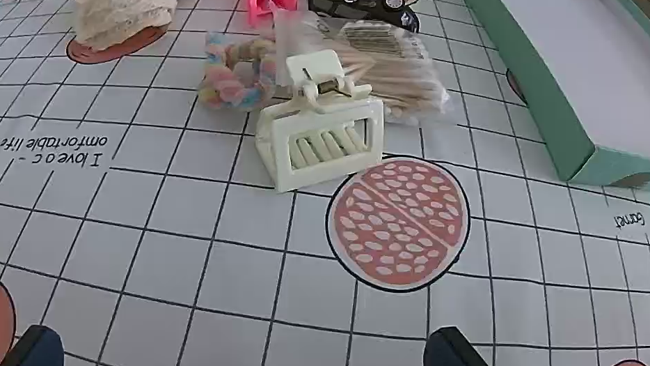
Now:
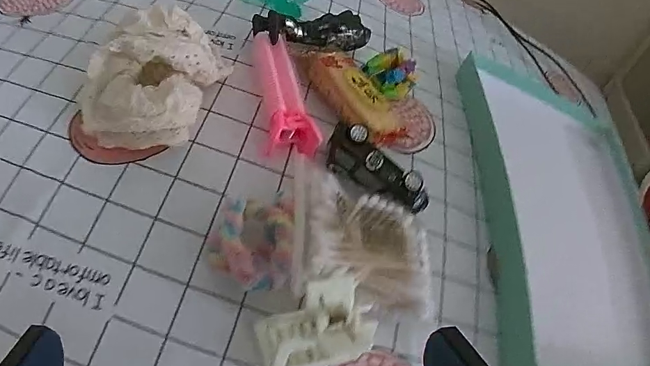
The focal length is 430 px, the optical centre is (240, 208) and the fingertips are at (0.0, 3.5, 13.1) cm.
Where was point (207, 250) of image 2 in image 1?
[200, 95]
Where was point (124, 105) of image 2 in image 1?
[107, 6]
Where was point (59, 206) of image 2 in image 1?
[59, 100]
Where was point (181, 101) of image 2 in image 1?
out of view
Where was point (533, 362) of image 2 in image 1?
[587, 143]
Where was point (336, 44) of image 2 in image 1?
out of view
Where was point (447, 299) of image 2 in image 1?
[471, 109]
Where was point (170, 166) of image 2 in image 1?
[161, 50]
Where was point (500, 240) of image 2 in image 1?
[517, 61]
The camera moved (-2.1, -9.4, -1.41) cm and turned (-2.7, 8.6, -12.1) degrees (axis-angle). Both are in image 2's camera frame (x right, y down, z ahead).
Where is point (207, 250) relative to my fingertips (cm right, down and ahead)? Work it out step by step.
Match in image 1: (200, 95)
Lens distortion: small
With the camera's turn undone = (200, 95) rotated by (2.7, -8.6, 12.1) degrees = (161, 57)
Shift in y = 57 - 250 = -193 px
Pixels from centre = 57 - 208 = -151 px
Depth = (focal length · move down - pixels from centre · move ahead) / shift = (430 · (-9.4) - (-151) · (-1.41)) / (-193) = (-4042 - 212.91) / (-193) = -4254.91 / (-193) = 22.0 cm
Right of the camera = (x - centre x) · depth / focal length = (207 - 240) · 22.0 / 430 = -1.7 cm
Down from the camera = (y - centre y) · depth / focal length = (250 - 208) · 22.0 / 430 = 2.1 cm
Offset = (right, down, depth) - fingertips = (-1.7, 2.1, 22.0) - (0.0, 3.5, 13.1) = (-1.7, -1.4, 8.9) cm
Would the fingertips close on that exact spot? no
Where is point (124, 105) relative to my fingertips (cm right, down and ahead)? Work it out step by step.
Match in image 1: (107, 6)
Lens distortion: too large to triangulate
Depth ≈ 22.7 cm
Right of the camera ≈ -6.5 cm
Down from the camera ≈ -5.7 cm
Offset = (right, down, depth) - fingertips = (-6.5, -5.7, 22.7) - (0.0, 3.5, 13.1) = (-6.5, -9.2, 9.6) cm
Would the fingertips close on that exact spot? no
